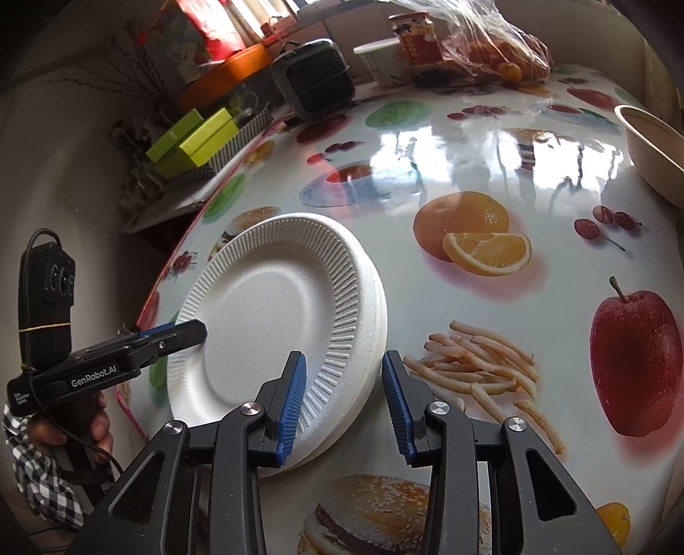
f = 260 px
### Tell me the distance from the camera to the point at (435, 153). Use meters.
0.203m

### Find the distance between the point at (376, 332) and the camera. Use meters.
0.114m

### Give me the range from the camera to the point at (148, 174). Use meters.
0.612m

